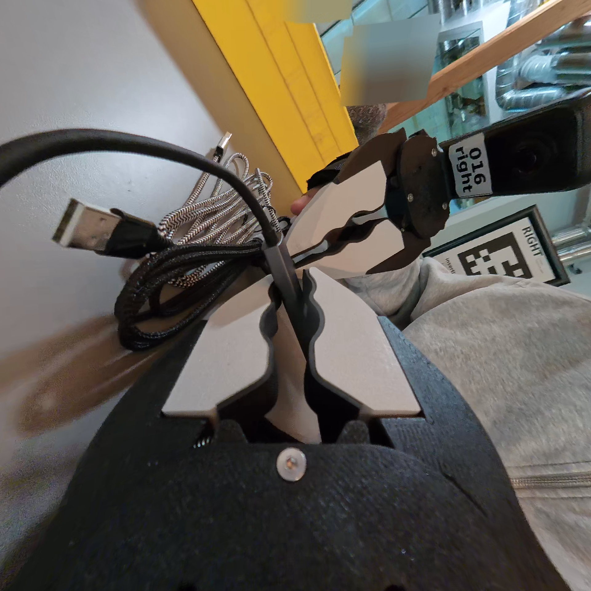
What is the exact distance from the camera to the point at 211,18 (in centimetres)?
26.9

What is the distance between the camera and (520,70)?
2.81 metres

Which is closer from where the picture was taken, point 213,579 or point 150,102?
point 213,579

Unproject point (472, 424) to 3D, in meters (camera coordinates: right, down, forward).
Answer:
(0.043, 0.031, 0.060)

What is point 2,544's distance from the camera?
0.198 feet

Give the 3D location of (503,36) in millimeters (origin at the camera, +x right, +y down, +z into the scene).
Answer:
(1605, -2000, 1917)

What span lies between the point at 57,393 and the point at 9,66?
0.12 meters

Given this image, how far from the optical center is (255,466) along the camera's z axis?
0.163ft

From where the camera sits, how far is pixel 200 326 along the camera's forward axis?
0.09 meters

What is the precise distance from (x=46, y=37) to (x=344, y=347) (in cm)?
18.8

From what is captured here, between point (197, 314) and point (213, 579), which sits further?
point (197, 314)

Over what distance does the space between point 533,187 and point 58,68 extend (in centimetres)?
24.9

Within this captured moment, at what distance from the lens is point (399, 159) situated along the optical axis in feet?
0.55

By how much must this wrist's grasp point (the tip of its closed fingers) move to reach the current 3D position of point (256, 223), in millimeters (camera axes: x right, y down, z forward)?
(-31, -51, 64)

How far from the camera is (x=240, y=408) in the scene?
67 millimetres

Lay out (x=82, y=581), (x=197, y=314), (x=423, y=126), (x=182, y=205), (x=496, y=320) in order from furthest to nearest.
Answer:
(x=423, y=126)
(x=496, y=320)
(x=182, y=205)
(x=197, y=314)
(x=82, y=581)

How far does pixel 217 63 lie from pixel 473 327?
42.2 centimetres

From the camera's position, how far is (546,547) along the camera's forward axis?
7.34 inches

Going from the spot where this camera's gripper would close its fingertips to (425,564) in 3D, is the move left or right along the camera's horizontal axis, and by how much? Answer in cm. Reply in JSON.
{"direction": "right", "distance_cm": 2.2}

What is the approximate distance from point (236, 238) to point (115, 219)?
4.41 inches

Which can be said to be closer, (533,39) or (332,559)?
(332,559)

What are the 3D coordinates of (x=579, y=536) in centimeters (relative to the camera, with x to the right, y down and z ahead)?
(20.9, 17.7, 18.2)

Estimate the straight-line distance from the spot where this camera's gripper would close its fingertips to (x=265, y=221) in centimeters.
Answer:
4.4

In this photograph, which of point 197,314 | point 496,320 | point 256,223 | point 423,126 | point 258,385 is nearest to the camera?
point 258,385

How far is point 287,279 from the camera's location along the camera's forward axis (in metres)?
0.12

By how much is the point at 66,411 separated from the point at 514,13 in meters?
4.45

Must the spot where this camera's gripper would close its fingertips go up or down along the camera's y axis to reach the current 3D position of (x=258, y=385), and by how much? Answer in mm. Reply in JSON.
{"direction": "down", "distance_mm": 35}
